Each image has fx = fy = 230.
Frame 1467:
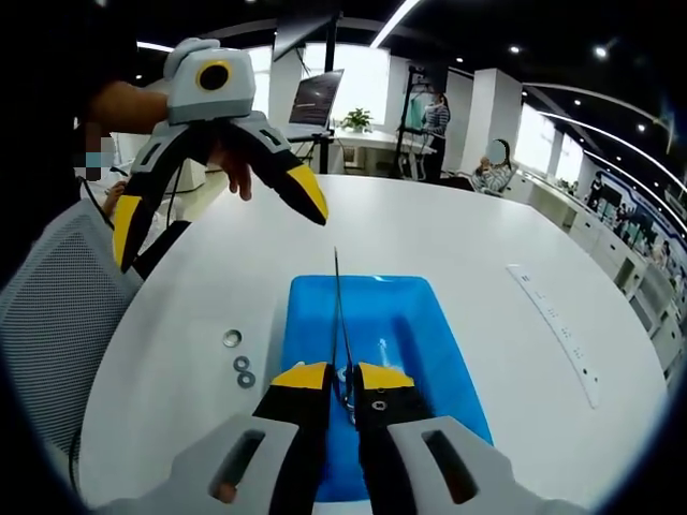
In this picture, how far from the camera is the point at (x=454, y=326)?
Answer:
Around 22.2 centimetres
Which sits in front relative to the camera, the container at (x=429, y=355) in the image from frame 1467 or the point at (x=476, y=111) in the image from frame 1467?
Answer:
The container at (x=429, y=355) in the image from frame 1467
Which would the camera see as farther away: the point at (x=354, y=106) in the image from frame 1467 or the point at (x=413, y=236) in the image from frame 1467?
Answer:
The point at (x=354, y=106) in the image from frame 1467
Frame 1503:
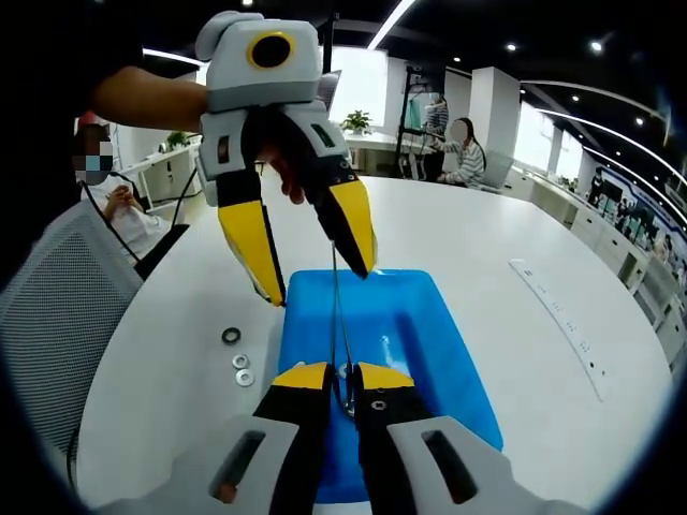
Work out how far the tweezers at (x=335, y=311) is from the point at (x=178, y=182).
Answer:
Around 363.6 centimetres
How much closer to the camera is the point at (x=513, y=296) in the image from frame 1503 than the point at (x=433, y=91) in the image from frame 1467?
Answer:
102.9 centimetres
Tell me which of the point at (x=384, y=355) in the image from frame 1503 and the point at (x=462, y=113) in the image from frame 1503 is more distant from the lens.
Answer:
The point at (x=462, y=113) in the image from frame 1503
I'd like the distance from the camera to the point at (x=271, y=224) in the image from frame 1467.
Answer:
Around 37.2 centimetres
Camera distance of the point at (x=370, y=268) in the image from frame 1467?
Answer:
Around 29.6 centimetres
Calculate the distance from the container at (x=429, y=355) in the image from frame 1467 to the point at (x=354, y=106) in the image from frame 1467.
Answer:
Around 430.0 centimetres
